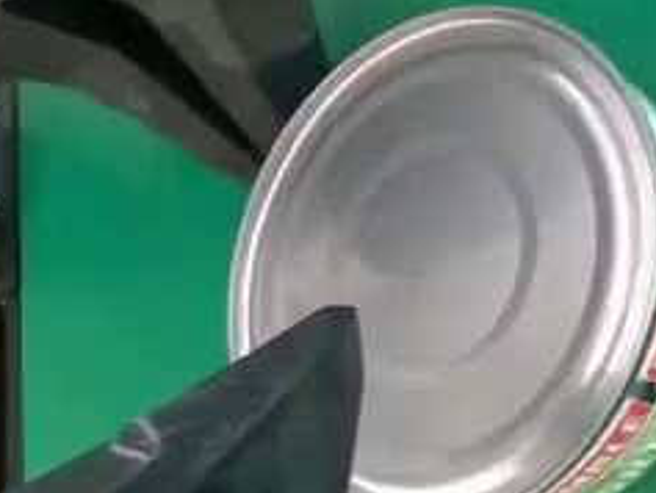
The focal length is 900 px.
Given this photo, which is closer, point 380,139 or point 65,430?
point 380,139

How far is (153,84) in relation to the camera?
0.186m

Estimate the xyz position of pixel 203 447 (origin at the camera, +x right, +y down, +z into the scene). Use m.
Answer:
(-0.009, 0.016, 0.075)

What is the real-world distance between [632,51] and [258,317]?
0.273 feet

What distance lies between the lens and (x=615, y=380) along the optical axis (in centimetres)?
11.6

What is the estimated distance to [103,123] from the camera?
0.284 m

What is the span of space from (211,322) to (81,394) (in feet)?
0.167

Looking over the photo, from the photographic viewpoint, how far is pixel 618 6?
16.5 cm

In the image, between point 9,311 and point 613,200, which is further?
point 9,311

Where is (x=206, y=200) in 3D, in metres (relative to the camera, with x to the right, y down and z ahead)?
(-0.029, -0.012, 0.241)

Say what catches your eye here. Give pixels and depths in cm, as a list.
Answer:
- can (477, 270): 13.6 cm

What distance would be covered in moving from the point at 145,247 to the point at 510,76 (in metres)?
0.140

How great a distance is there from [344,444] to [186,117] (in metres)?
0.106

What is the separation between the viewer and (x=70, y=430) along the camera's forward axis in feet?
0.843

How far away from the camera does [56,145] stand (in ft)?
0.981

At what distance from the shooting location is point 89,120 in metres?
0.289

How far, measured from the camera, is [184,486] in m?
0.069

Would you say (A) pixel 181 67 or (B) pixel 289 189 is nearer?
(B) pixel 289 189
